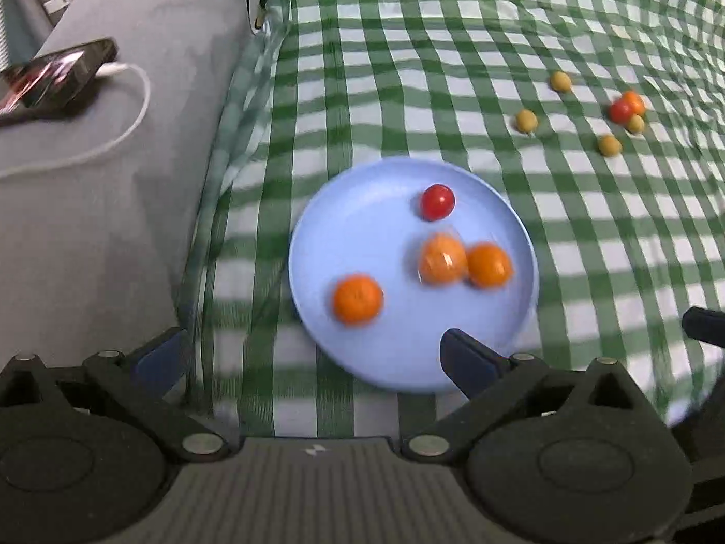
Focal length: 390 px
[request] If the robot finishes with the large orange at 358,295 and moves on to the phone, is its sideways motion in the image to the left or right?
[reply] Left
[request] Would a hand coming straight in from the right edge of the frame pass the phone's horizontal position before reaching the red tomato at 439,200's?
[reply] No
